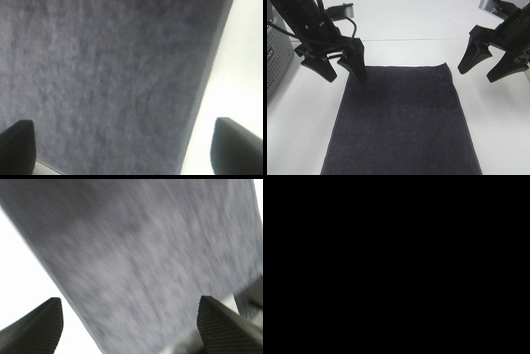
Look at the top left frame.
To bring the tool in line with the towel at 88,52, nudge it left.
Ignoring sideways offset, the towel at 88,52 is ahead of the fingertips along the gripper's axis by 6.9 inches.
